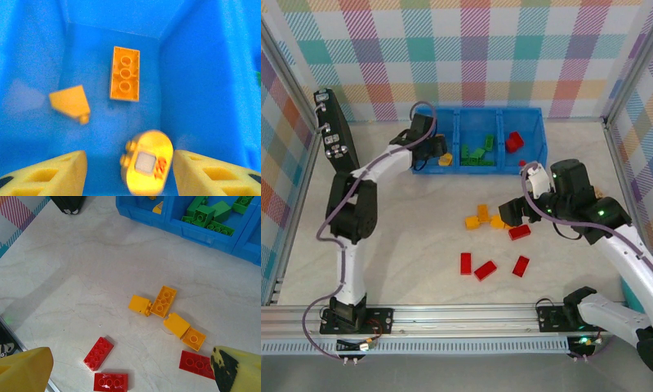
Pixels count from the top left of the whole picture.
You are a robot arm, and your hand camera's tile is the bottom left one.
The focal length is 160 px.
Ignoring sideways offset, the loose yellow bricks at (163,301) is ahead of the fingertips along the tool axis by 22.4 cm.
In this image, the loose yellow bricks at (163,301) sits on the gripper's right.
